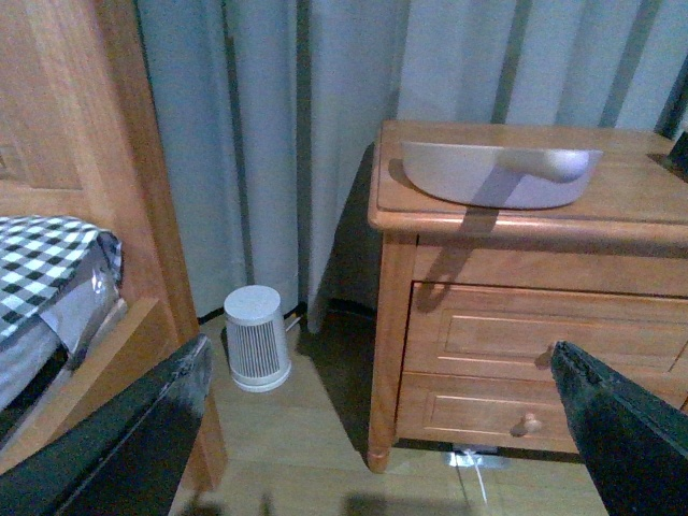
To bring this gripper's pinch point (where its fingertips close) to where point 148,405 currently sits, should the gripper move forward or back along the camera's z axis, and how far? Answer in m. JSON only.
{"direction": "back", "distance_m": 0.026}

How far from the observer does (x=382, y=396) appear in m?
0.616

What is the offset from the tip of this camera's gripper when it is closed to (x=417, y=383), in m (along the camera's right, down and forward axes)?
(0.094, 0.145, 0.494)

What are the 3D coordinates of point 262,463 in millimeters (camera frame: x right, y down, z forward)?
(-140, 348, 742)

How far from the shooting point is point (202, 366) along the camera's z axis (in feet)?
0.317

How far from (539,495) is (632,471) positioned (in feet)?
2.462

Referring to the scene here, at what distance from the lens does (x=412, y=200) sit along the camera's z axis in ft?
1.580

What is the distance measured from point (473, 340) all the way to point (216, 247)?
24.42 inches

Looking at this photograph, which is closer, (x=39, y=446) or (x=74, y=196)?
(x=39, y=446)

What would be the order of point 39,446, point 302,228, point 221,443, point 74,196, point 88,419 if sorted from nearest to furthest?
1. point 88,419
2. point 39,446
3. point 74,196
4. point 221,443
5. point 302,228

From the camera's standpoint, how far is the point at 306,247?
942mm

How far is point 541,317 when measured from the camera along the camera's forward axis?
20.23 inches

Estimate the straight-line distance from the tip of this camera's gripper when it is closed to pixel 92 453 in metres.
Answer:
0.060

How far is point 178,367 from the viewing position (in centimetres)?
8.6

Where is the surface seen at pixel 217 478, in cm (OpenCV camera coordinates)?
(-20.7, 35.4, 70.1)

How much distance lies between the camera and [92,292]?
15.06 inches

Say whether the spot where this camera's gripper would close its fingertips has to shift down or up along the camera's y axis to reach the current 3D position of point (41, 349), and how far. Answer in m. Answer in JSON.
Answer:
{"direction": "down", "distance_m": 0.044}

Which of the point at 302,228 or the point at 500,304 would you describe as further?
the point at 302,228

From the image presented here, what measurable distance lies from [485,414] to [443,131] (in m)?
0.456

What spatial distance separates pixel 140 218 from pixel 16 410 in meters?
0.197

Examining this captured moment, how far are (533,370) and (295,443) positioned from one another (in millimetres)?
441

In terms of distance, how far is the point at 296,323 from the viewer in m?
1.050

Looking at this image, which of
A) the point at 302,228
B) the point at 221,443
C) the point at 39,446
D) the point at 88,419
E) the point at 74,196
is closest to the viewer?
the point at 88,419

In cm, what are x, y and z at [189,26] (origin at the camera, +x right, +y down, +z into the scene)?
(-26.5, -41.0, 73.3)

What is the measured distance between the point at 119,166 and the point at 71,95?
68mm

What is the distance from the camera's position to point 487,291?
0.499m

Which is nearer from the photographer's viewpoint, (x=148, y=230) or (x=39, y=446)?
(x=39, y=446)
